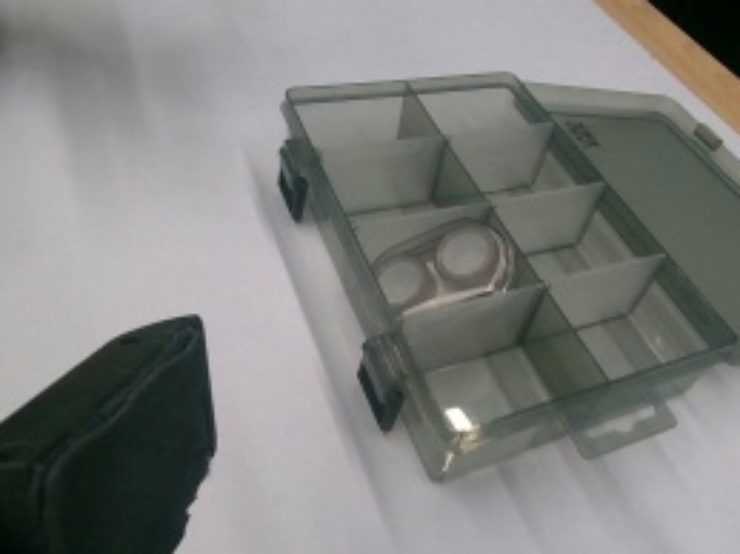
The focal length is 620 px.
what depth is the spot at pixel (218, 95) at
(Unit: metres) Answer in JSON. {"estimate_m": 0.372}
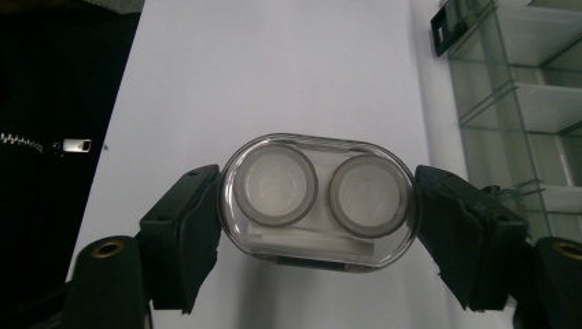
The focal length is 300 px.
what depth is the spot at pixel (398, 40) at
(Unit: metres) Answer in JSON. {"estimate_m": 0.194}
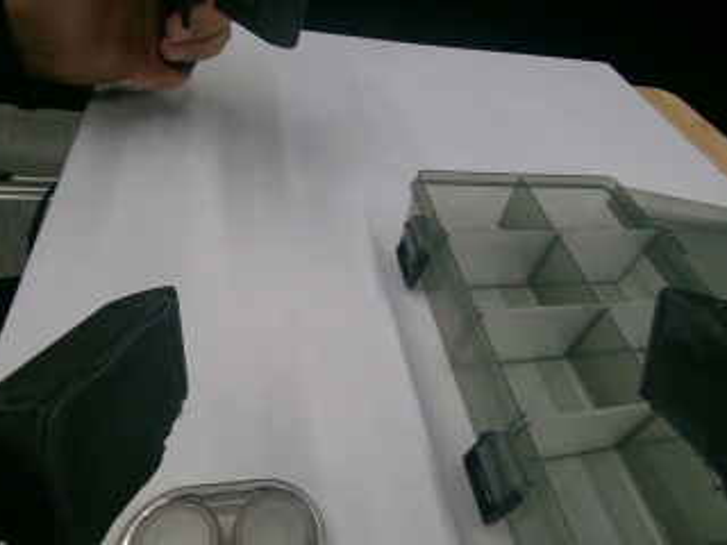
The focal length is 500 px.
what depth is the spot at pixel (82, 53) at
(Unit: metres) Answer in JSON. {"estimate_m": 0.292}
